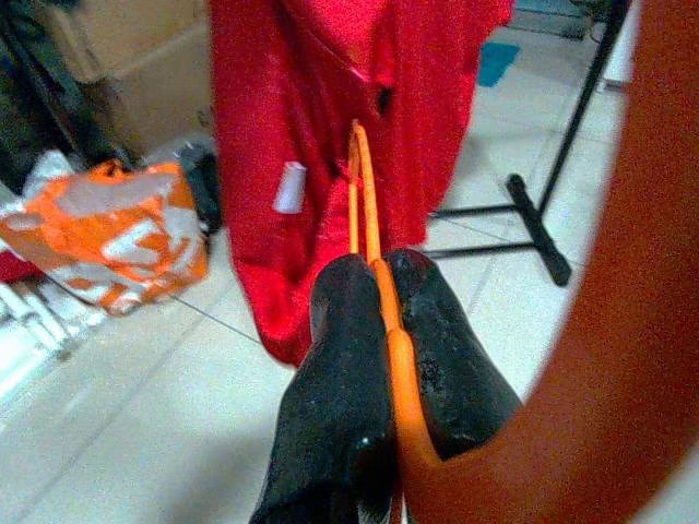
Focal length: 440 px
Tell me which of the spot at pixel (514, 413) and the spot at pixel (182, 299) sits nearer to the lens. spot at pixel (514, 413)
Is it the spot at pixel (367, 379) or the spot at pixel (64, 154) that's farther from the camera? spot at pixel (64, 154)
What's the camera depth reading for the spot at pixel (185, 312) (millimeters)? 1011
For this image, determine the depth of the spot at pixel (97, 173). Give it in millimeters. 925
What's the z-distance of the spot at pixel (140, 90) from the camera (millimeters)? 1031
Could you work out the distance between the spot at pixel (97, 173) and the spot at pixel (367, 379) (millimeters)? 1032
